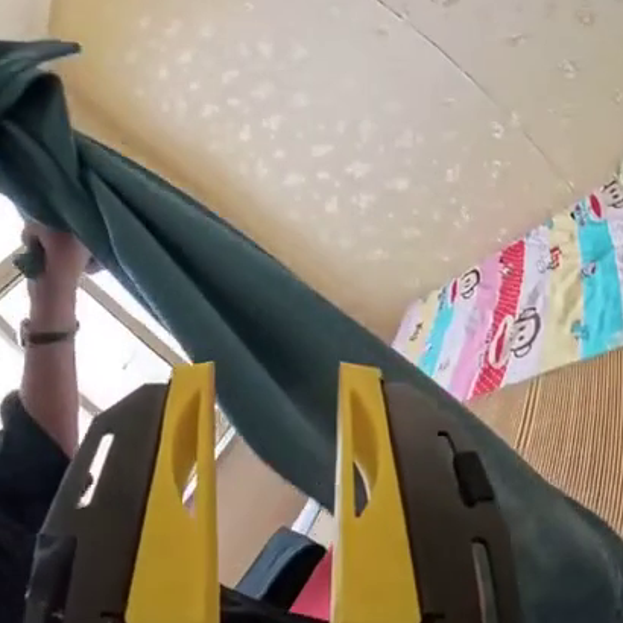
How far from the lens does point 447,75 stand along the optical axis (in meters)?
1.610

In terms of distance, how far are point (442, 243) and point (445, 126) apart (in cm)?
59.7

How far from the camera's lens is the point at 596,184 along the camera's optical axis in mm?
1561

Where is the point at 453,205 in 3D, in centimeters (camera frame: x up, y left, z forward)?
(51.0, -67.8, 197.5)

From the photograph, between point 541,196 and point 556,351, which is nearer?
point 556,351

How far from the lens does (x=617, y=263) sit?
3.858ft

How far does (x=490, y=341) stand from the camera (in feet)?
4.926

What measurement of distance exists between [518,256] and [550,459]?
1.159m

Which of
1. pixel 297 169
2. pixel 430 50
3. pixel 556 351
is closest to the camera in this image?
pixel 556 351

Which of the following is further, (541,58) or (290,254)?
(290,254)

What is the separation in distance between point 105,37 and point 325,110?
58.71 inches

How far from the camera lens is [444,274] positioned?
2233 millimetres

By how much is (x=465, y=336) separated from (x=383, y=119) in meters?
1.028

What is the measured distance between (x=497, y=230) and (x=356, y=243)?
776mm

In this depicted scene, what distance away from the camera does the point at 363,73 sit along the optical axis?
5.797 ft

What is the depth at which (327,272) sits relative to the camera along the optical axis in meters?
2.615

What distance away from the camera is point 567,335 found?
1.154m

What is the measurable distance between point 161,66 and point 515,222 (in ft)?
6.692

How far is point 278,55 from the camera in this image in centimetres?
186.8

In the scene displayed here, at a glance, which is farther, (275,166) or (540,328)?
(275,166)

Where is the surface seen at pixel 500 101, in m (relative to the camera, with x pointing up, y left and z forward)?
(0.867, -0.777, 1.571)

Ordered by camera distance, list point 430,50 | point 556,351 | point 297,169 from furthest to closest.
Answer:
1. point 297,169
2. point 430,50
3. point 556,351

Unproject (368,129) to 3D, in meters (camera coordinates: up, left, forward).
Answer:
(0.855, -0.279, 1.938)
